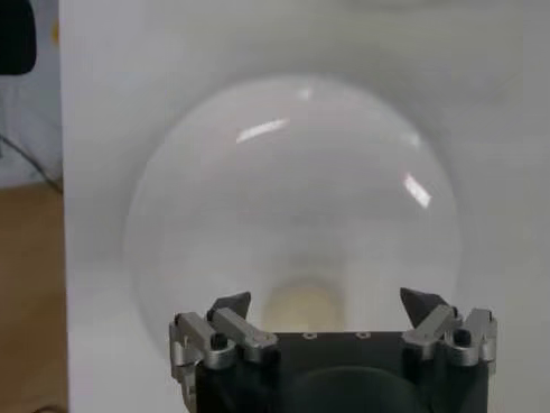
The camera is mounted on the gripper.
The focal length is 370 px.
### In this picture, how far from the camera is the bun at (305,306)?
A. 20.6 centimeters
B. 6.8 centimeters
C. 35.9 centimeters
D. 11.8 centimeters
C

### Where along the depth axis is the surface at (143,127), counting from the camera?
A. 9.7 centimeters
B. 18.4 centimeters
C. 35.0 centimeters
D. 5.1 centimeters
C

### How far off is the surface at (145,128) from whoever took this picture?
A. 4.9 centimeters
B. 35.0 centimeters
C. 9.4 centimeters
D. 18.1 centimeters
B

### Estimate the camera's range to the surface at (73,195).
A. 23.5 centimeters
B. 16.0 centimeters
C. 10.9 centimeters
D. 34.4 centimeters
D

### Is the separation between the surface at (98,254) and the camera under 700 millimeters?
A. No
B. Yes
B

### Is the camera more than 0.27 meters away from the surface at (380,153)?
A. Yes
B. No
A

